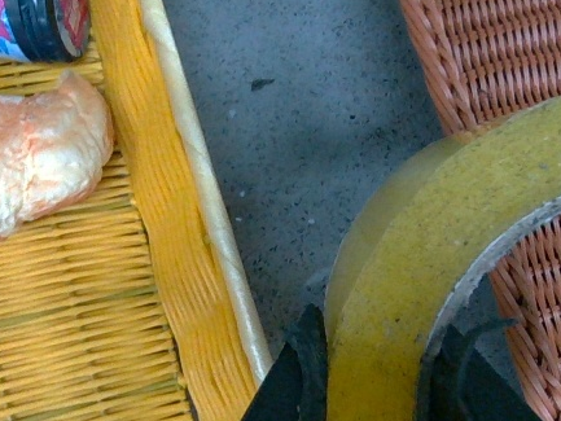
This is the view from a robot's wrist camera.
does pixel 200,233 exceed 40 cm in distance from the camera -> no
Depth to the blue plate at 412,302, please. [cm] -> blue plate not found
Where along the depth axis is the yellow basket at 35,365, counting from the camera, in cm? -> 23.6
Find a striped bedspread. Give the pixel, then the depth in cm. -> not in view
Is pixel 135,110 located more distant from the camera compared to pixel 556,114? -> yes
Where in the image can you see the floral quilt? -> can't see any floral quilt
